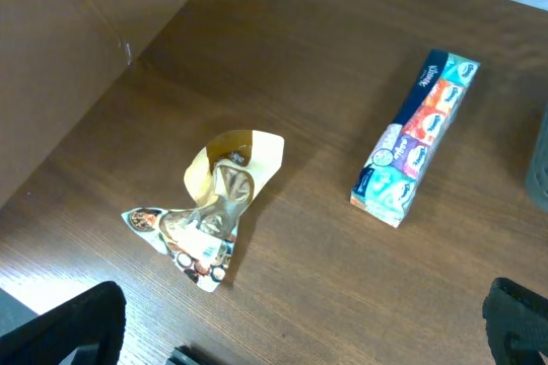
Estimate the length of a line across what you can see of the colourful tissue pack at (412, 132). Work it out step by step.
Real size ≈ 6.7 cm
Edge pixels: (392, 123), (437, 145)
Size in pixels = √((437 - 392)² + (145 - 123)²) = 50 px
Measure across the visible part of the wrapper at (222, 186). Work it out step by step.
Real size ≈ 20.0 cm
Edge pixels: (165, 254), (268, 134)
Size in pixels = √((268 - 165)² + (254 - 134)²) = 158 px
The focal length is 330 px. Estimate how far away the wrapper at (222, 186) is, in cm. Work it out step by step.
Depth = focal length · real size / size in pixels = 330 · 20.0 / 158 = 41.8 cm
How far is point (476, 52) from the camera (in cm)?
54.7
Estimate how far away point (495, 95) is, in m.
0.514
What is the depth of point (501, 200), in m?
0.450
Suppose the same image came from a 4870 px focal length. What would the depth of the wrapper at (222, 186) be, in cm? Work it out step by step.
Depth = focal length · real size / size in pixels = 4870 · 20.0 / 158 = 616.5 cm
